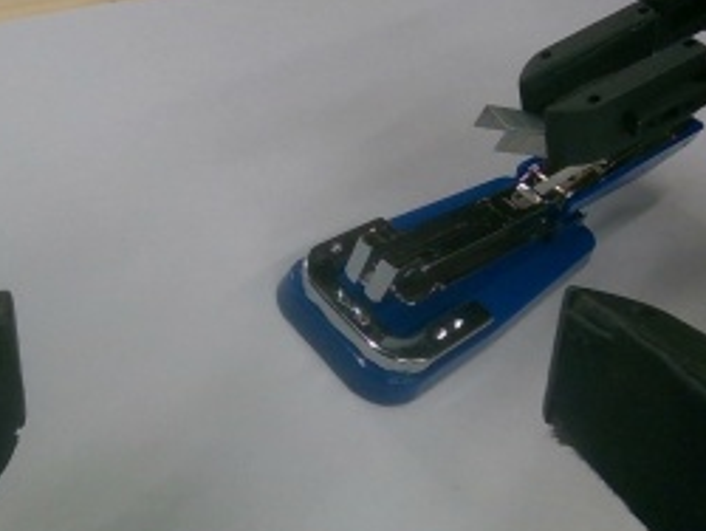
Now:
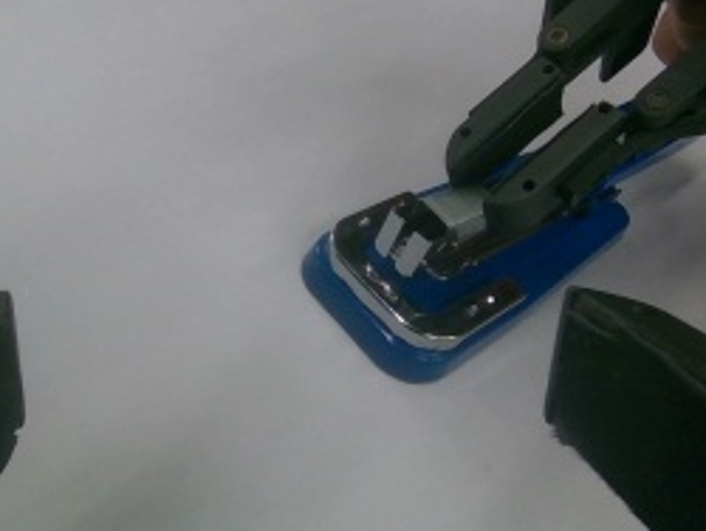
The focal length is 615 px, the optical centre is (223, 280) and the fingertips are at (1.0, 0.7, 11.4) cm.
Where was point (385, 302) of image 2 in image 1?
[356, 327]
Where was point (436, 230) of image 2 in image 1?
[403, 257]
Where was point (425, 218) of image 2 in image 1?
[393, 246]
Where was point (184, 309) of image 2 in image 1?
[165, 332]
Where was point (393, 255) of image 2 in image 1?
[363, 281]
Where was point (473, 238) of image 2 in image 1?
[442, 262]
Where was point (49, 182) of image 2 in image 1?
[36, 205]
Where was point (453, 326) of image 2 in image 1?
[422, 349]
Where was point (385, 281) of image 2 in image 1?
[356, 306]
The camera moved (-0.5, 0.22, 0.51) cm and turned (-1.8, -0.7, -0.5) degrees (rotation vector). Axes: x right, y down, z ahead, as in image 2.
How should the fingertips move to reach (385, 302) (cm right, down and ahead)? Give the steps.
In image 1: (356, 327)
Lens distortion: small
Without the rotation = (356, 327) rotated by (1.8, 0.7, 0.5) degrees = (363, 309)
Disparity in x = 363 - 385 = -22 px
Pixels from centre = 363 - 223 = 140 px
Depth = (focal length * move right - pixels from centre * move ahead) / disparity = (615 * (-0.5) - 140 * 0.51) / (-22) = (-307.5 - 71.4) / (-22) = -378.9 / (-22) = 17.2 cm
Right of the camera = (x - centre x) * depth / focal length = (385 - 223) * 17.2 / 615 = 4.5 cm
Down from the camera = (y - centre y) * depth / focal length = (302 - 280) * 17.2 / 615 = 0.6 cm
From the fingertips = (right, down, depth) - fingertips = (4.5, 0.6, 17.2) - (1.0, 0.7, 11.4) = (3.5, -0.1, 5.8) cm
Would the fingertips close on that exact spot? no
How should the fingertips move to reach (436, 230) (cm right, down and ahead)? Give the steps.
In image 1: (403, 257)
Lens distortion: small
Without the rotation = (403, 257) rotated by (1.8, 0.7, 0.5) degrees = (412, 239)
Disparity in x = 412 - 436 = -24 px
Pixels from centre = 412 - 223 = 189 px
Depth = (focal length * move right - pixels from centre * move ahead) / disparity = (615 * (-0.5) - 189 * 0.51) / (-24) = (-307.5 - 96.39) / (-24) = -403.89 / (-24) = 16.8 cm
Right of the camera = (x - centre x) * depth / focal length = (436 - 223) * 16.8 / 615 = 5.8 cm
Down from the camera = (y - centre y) * depth / focal length = (230 - 280) * 16.8 / 615 = -1.4 cm
From the fingertips = (right, down, depth) - fingertips = (5.8, -1.4, 16.8) - (1.0, 0.7, 11.4) = (4.8, -2.1, 5.4) cm
Would the fingertips close on that exact spot? no
